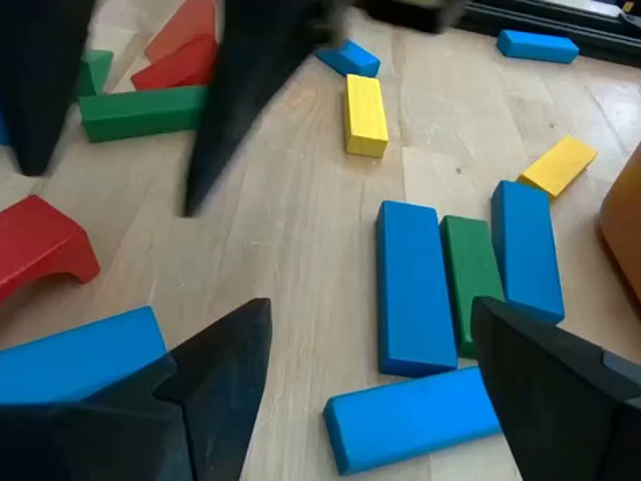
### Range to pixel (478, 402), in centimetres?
Roughly 16.4 centimetres.

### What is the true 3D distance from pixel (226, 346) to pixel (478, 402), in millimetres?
It's about 123 millimetres.

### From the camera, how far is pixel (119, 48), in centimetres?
Around 30.5 centimetres.

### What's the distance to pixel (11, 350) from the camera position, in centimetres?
Close to 14.7 centimetres.

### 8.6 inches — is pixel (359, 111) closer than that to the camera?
No.

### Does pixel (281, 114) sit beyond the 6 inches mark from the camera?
Yes.

